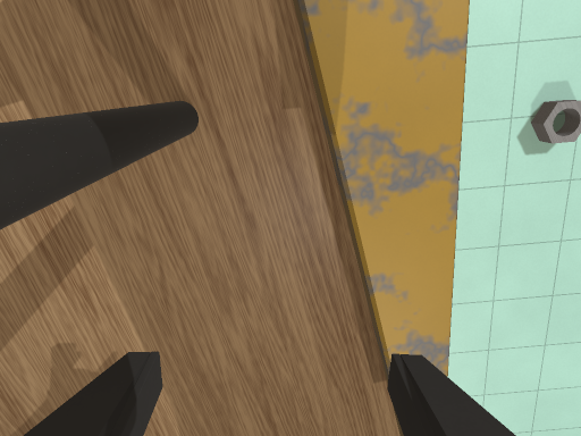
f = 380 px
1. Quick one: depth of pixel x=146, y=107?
71.0 cm
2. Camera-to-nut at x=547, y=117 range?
15.2 cm
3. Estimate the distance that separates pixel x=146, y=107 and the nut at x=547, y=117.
68.9 cm
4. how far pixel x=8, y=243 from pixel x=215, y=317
63.7 cm
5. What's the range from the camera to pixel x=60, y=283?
116.0 cm
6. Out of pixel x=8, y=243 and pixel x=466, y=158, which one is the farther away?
pixel x=8, y=243
